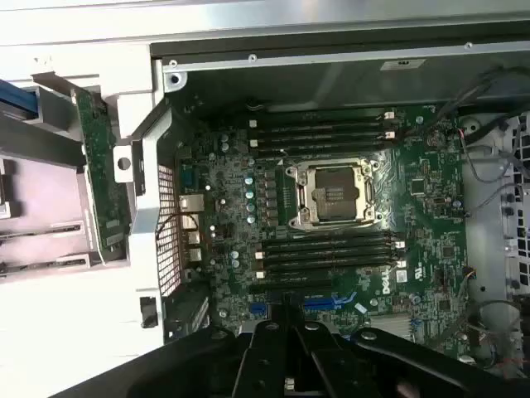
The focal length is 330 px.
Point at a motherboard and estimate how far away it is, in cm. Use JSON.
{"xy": [328, 211], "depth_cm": 35.3}
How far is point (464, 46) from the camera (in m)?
0.206
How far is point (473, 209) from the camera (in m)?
0.356
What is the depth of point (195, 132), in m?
0.353
